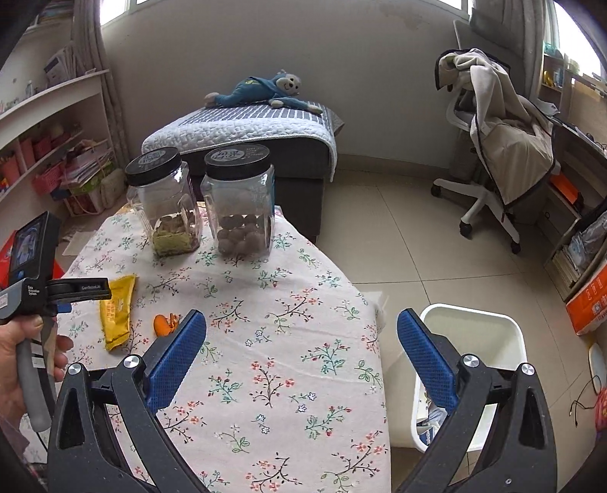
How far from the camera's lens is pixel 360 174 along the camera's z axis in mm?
1178

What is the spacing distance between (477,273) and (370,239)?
0.443m

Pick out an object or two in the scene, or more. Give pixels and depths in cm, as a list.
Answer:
- wrapper (117, 311): 26.1 cm
- small orange scrap (165, 324): 25.4 cm
- white bin (475, 341): 31.6 cm

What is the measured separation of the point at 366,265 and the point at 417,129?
860 mm

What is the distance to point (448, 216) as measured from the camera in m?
0.950

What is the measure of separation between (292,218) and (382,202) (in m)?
0.496

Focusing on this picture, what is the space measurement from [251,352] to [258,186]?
0.676 feet

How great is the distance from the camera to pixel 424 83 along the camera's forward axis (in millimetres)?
865

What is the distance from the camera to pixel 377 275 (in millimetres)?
693

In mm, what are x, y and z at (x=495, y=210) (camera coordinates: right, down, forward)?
(929, -174, 855)

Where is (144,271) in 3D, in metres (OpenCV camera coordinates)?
(-0.267, 0.041, 0.331)

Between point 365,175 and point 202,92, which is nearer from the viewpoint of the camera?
point 202,92

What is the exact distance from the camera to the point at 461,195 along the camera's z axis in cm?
110.4

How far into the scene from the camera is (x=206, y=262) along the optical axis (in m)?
0.353

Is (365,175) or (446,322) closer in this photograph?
(446,322)

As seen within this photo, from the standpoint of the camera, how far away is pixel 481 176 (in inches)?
39.65

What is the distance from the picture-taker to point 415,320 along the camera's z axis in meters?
0.093

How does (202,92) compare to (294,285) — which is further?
(202,92)
